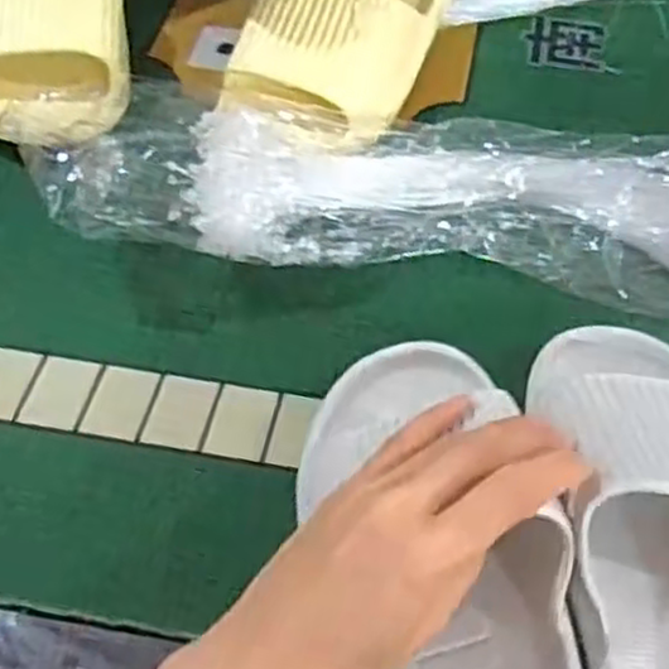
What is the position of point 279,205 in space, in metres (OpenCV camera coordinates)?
(-0.027, -0.069, 0.484)

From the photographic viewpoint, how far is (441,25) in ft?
2.038

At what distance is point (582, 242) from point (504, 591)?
0.674 ft

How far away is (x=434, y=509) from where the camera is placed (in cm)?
32.9

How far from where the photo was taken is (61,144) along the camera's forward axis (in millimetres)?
476

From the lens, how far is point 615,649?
1.207 ft

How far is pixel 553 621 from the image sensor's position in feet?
1.203

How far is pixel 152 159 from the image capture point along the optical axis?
469 millimetres

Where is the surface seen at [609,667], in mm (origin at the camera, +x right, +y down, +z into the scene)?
(111, 133, 362)

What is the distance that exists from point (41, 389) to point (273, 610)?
0.212 meters

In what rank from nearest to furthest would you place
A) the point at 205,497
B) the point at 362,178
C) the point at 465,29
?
the point at 205,497 < the point at 362,178 < the point at 465,29

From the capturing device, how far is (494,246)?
505 mm

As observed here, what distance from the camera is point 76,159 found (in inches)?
18.86

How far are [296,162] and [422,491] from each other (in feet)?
0.741

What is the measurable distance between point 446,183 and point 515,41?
0.597ft

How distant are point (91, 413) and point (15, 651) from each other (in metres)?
0.115

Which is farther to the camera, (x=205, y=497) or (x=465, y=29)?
(x=465, y=29)

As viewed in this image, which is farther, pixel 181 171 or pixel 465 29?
pixel 465 29

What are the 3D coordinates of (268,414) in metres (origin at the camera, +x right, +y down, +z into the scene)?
(-0.031, 0.039, 0.464)

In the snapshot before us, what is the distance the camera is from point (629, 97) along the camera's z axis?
58.6 cm

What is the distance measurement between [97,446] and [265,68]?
24.9 cm

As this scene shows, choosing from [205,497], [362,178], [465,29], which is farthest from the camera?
[465,29]

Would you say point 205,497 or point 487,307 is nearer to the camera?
point 205,497
